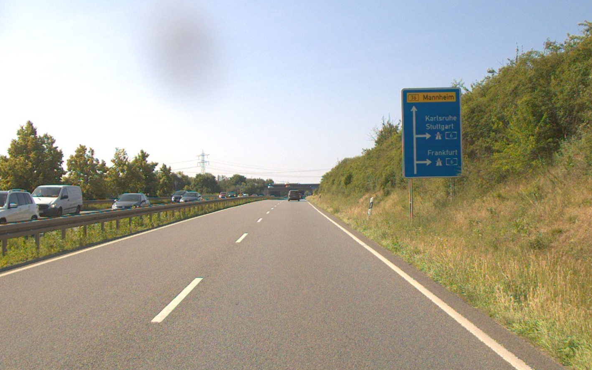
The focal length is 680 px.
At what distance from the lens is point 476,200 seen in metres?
24.6

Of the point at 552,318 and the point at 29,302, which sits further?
the point at 29,302

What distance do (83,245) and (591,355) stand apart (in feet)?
49.8

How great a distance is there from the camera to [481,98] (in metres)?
33.1

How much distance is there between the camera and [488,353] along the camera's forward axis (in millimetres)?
6374

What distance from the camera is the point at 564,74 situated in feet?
75.5

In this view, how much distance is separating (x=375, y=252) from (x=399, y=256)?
1.23 metres

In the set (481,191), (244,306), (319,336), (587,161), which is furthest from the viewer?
(481,191)

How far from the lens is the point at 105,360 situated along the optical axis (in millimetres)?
5996

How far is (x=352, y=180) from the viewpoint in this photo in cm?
7649

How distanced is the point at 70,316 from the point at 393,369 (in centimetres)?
416

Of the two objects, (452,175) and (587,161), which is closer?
(587,161)

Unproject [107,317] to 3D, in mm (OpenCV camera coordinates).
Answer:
(-2208, 1479, 7956)

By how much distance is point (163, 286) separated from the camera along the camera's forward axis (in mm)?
10658

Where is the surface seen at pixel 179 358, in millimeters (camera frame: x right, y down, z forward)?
(-1055, 1495, 6134)

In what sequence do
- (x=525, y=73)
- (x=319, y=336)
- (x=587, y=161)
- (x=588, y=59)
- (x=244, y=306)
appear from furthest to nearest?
(x=525, y=73) > (x=588, y=59) > (x=587, y=161) > (x=244, y=306) > (x=319, y=336)

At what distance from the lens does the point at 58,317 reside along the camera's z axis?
7.97 metres

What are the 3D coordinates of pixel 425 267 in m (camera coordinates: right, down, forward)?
(2.48, 1.51, 12.90)

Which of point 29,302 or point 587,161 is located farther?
point 587,161

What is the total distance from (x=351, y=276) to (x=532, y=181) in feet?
38.5

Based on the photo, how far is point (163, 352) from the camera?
246 inches

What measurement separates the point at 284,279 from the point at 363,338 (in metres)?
4.52

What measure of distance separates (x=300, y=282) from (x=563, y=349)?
5.39 m
